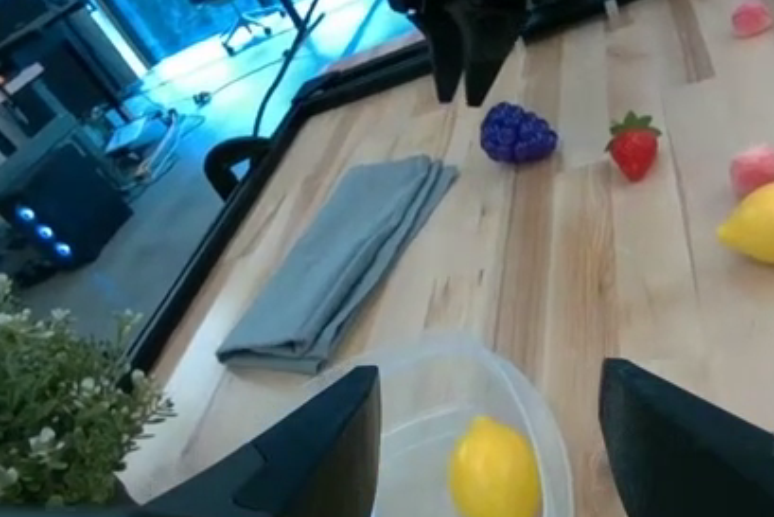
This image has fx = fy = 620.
### how far apart the yellow fruit near x=492, y=463 and the grey-blue cloth near x=296, y=322
A) 38 cm
B) 22 cm
B

### Camera-to-red strawberry near x=633, y=146 range?
A) 141 cm
B) 95 cm
C) 43 cm
D) 64 cm
C

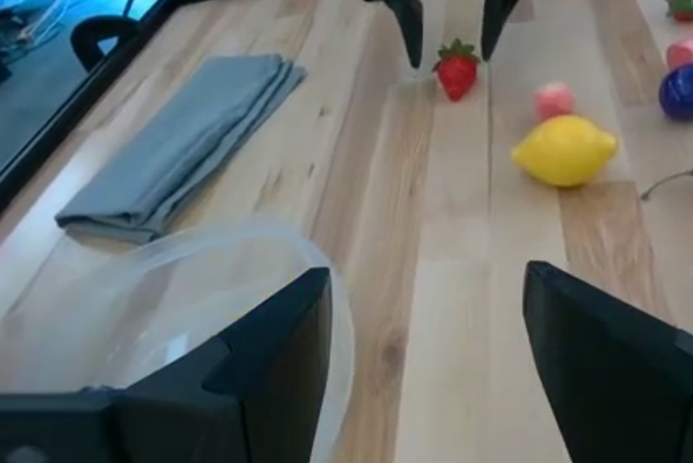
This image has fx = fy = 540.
### how far apart the yellow fruit near x=566, y=148 and the red strawberry near x=456, y=67
A) 8 cm
B) 2 cm
C) 14 cm
D) 4 cm
C

### Camera-to-yellow fruit near x=566, y=148 range?
A) 33 cm
B) 118 cm
C) 62 cm
D) 17 cm
A

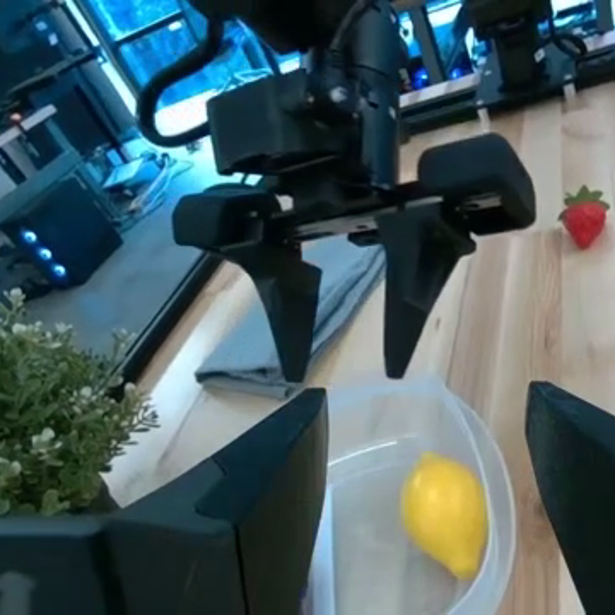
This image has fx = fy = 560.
### how far apart the grey-blue cloth near x=240, y=368 and the yellow fruit near x=445, y=515
A) 24 cm
B) 43 cm
A

### Camera-to-grey-blue cloth near x=240, y=368 range?
A) 45 cm
B) 93 cm
A

